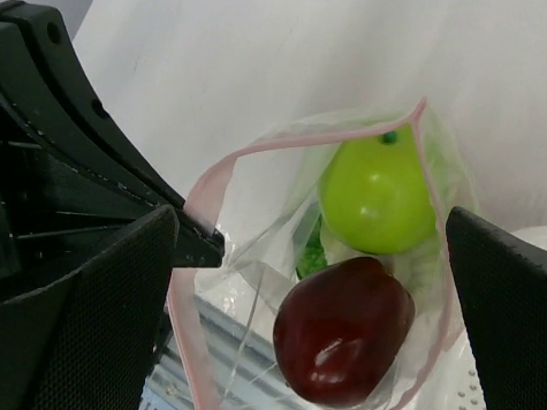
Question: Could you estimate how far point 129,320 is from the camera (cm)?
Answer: approximately 11.6 centimeters

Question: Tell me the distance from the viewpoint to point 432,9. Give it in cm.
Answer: approximately 46.5 centimeters

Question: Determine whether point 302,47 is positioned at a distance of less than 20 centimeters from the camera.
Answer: no

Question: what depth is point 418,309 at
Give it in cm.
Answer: approximately 28.7 centimeters

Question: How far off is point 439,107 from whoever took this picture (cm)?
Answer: approximately 44.7 centimeters

